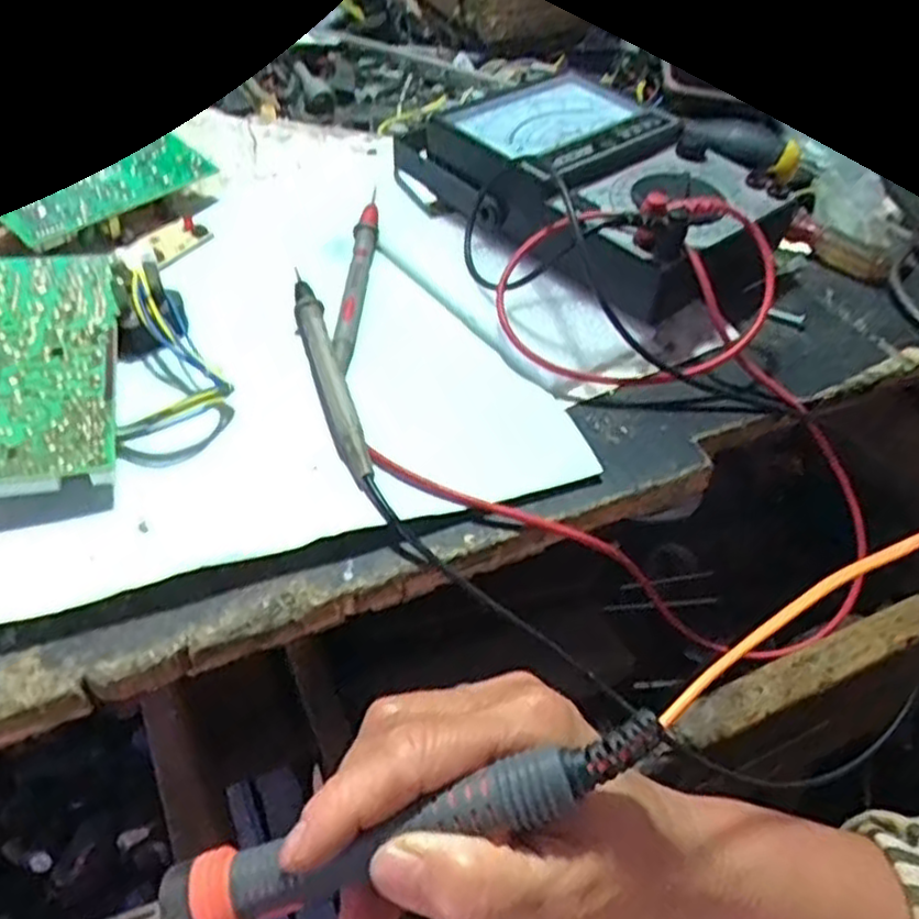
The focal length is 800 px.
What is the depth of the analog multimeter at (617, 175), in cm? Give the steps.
Edges: (410, 130), (743, 317)
Actual size ~ 19.7 cm
Size in pixels = sqrt((743 - 410)**2 + (317 - 130)**2) = 382 px
Distance from the camera = focal length * actual size / size in pixels = 800 * 19.7 / 382 = 41.3 cm
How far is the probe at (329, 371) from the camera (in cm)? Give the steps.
Edges: (296, 281), (364, 491)
Actual size ~ 9.4 cm
Size in pixels = sqrt((364 - 296)**2 + (491 - 281)**2) = 221 px
Distance from the camera = focal length * actual size / size in pixels = 800 * 9.4 / 221 = 34.0 cm
